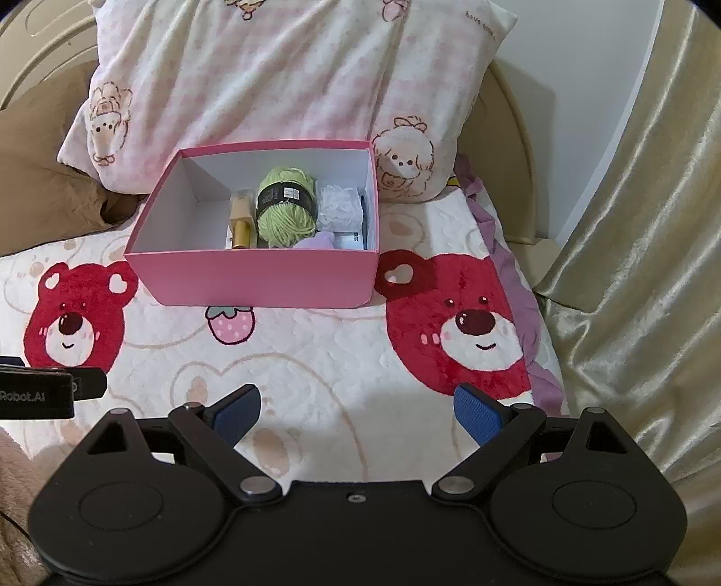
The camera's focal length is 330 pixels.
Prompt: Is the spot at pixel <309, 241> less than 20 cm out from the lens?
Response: no

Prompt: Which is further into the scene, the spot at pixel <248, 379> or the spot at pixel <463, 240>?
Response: spot at pixel <463, 240>

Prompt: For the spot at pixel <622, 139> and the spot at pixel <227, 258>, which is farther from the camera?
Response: spot at pixel <622, 139>

